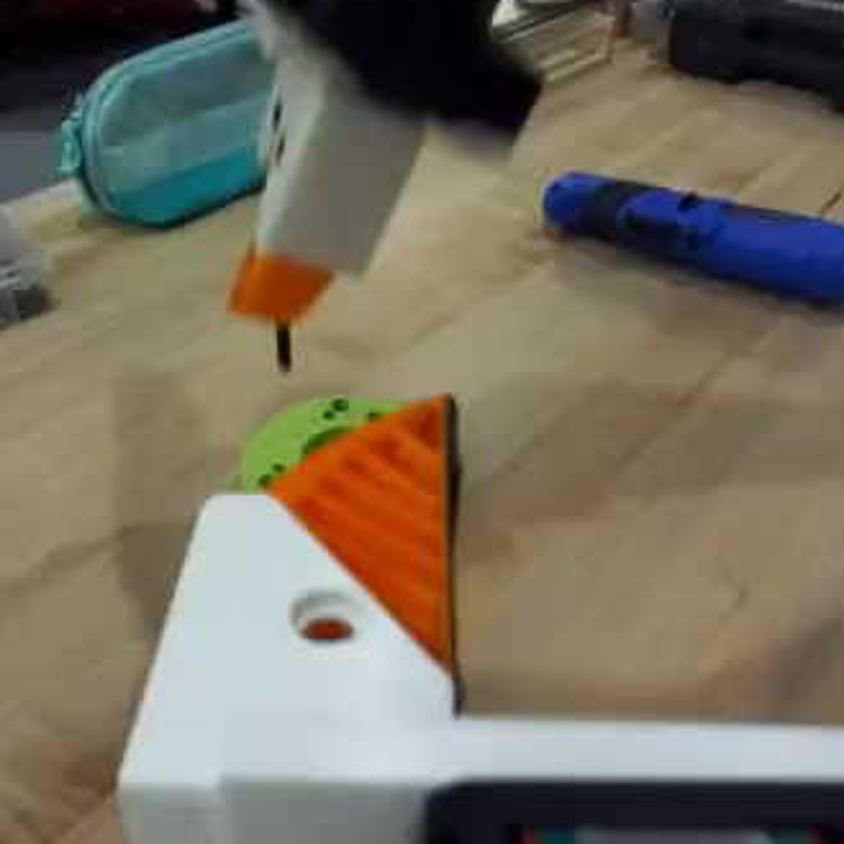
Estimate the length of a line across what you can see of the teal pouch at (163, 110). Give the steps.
Real size ~ 10.2 cm
Edge pixels: (141, 55), (204, 212)
Size in pixels = sqrt((204 - 141)**2 + (212 - 55)**2) = 169 px
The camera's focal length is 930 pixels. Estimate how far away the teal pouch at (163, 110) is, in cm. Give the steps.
Distance = focal length * real size / size in pixels = 930 * 10.2 / 169 = 56.1 cm
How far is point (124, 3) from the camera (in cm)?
146.9
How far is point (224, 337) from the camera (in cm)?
51.1
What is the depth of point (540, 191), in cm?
66.2
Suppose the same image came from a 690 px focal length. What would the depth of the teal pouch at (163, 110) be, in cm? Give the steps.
Distance = focal length * real size / size in pixels = 690 * 10.2 / 169 = 41.6 cm
